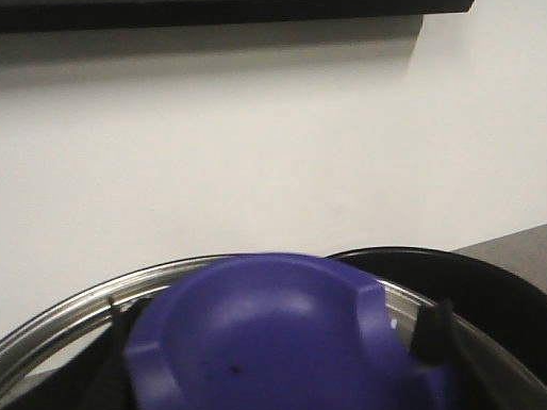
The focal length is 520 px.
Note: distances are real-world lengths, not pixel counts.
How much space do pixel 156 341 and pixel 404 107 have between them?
1.716 ft

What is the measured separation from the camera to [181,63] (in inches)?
18.24

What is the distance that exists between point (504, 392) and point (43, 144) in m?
0.434

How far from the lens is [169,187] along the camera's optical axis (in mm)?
495

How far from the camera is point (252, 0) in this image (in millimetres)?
417

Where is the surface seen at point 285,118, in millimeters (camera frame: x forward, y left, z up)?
(517, -12, 85)

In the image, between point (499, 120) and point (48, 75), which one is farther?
point (499, 120)

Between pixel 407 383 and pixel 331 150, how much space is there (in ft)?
1.528

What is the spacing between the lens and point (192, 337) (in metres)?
0.096

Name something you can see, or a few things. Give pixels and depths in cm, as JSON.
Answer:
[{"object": "open pot", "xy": [493, 308], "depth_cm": 36.1}, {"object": "steel-rimmed lid", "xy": [47, 323], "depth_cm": 17.8}]

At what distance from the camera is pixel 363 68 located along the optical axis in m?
0.532

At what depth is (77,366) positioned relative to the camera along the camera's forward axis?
0.083 m

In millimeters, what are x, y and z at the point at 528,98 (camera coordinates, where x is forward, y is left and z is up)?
(634, -312, 130)

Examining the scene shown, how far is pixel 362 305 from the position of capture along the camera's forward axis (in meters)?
0.100

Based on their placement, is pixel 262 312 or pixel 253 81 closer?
pixel 262 312

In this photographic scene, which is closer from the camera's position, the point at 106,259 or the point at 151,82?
the point at 151,82

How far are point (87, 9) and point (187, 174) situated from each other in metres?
0.172

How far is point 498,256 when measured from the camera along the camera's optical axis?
647 mm
